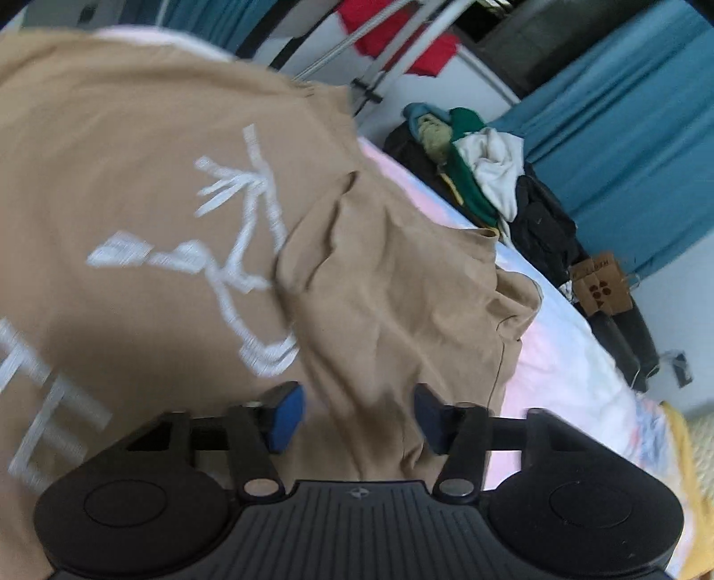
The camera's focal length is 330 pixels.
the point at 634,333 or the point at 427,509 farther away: the point at 634,333
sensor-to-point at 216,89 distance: 183mm
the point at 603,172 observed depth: 1146mm
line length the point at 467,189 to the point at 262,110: 880mm
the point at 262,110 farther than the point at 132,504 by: 157mm
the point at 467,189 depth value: 947mm
